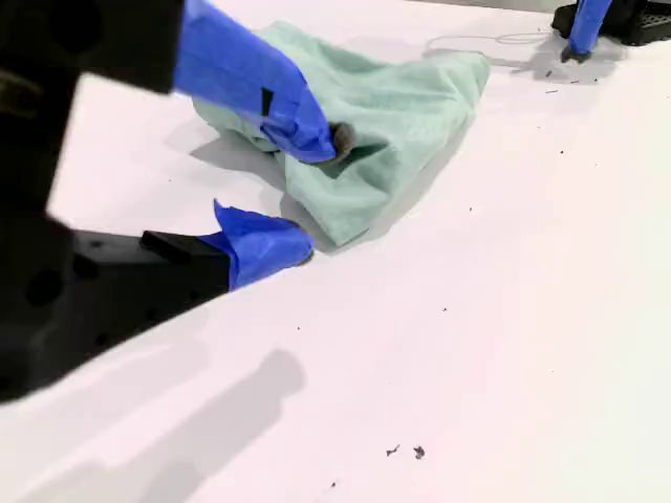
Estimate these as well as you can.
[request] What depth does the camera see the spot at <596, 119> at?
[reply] 11.8in
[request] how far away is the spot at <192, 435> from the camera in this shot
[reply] 5.1in
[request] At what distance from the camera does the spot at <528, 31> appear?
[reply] 18.2in
